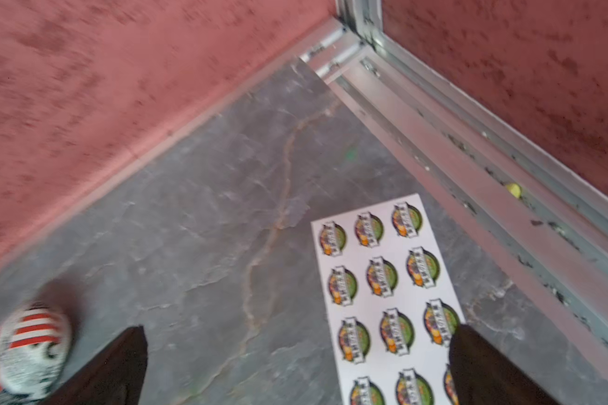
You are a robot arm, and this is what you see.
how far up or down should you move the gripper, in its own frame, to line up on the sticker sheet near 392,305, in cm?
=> 6.6 cm down
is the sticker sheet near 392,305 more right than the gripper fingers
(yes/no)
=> Yes
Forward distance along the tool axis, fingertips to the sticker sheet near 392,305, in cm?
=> 7.4 cm
